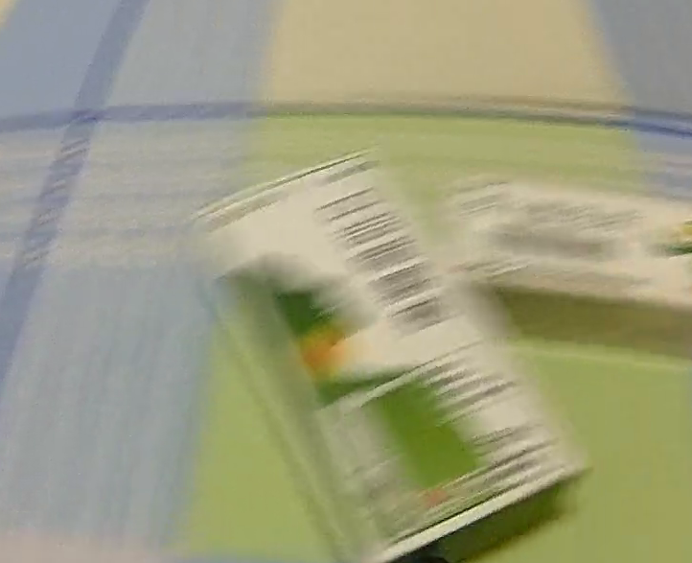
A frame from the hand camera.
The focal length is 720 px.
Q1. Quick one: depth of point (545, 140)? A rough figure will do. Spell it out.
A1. Two hundred sixty-one millimetres.

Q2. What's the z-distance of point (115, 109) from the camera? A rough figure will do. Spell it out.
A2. Two hundred seventy-nine millimetres.

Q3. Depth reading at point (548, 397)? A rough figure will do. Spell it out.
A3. One hundred ninety-nine millimetres.

